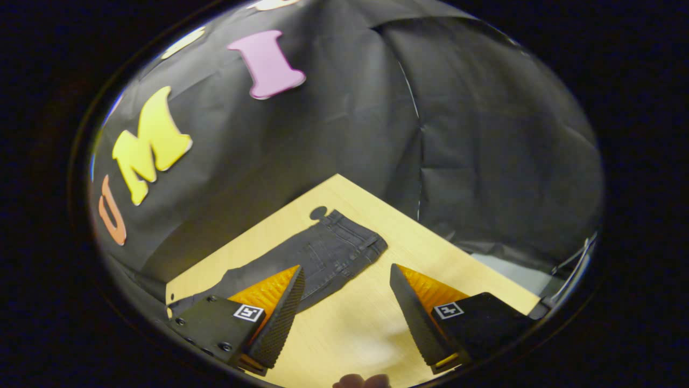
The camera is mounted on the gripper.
**Question:** Which sits further from the lens, point (x=420, y=88) or point (x=291, y=111)?
**Answer:** point (x=420, y=88)

**Question:** Which sits further from the lens, point (x=230, y=190) or point (x=336, y=166)?
**Answer:** point (x=336, y=166)

**Question:** Which sits further from the lens, point (x=369, y=170) or point (x=298, y=196)?
**Answer:** point (x=369, y=170)

**Question:** So how far away from us is point (x=425, y=137) in this picture (cm)?
**Answer:** 61.7

**Question:** Checking: how far is point (x=298, y=196) from point (x=336, y=166) (cm)?
**Answer:** 16.5

**Question:** How far is point (x=230, y=190) to point (x=425, y=137) (cm)?
**Answer:** 73.3

**Question:** Calculate the distance from point (x=420, y=88) to point (x=369, y=170). (in cm)
**Answer:** 42.1

